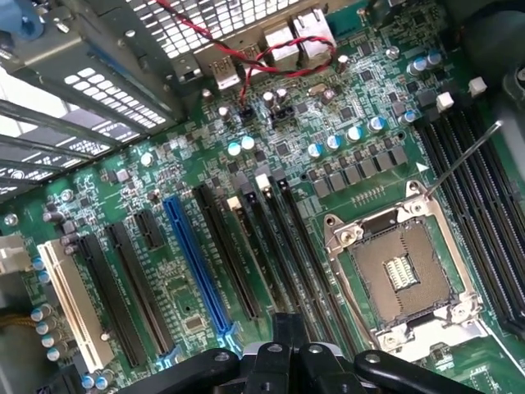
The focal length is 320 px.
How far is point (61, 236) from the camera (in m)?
0.211
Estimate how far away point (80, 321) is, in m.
0.198
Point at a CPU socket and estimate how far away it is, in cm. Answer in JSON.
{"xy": [398, 275], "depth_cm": 20.5}
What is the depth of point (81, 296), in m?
0.205
